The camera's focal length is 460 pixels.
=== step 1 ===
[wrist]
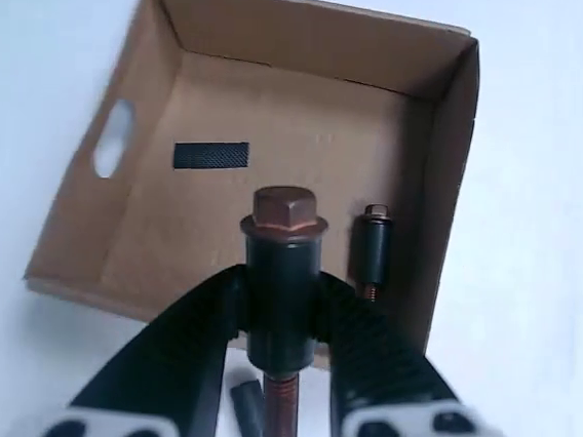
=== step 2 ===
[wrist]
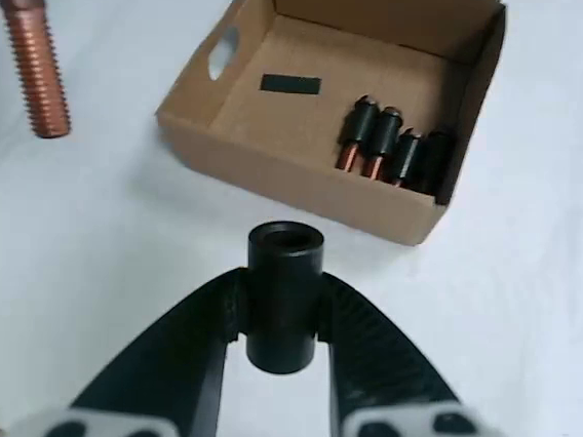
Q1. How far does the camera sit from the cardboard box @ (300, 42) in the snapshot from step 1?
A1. 28.7cm

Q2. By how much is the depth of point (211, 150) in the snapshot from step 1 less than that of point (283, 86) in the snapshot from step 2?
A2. 7.7cm

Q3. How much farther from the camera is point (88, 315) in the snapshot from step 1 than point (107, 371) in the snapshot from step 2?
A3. 19.0cm

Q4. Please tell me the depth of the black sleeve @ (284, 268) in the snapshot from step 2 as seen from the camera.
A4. 12.4cm

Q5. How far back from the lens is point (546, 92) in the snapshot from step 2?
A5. 36.2cm

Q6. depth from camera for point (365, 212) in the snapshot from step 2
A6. 29.8cm

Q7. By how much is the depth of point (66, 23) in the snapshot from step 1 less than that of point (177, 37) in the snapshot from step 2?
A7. 6.9cm

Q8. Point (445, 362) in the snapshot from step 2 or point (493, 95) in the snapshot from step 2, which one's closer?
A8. point (445, 362) in the snapshot from step 2

